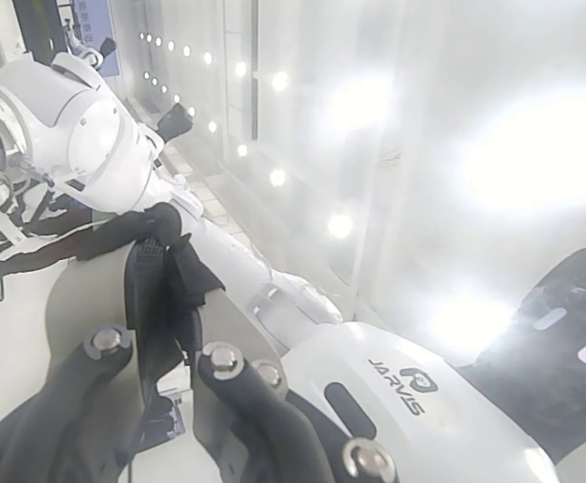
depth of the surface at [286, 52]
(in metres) 6.95
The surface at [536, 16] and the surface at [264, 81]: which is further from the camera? surface at [264, 81]
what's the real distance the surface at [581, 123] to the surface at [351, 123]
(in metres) 2.52
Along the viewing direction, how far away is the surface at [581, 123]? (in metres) 5.14
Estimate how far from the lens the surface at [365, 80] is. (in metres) 6.29
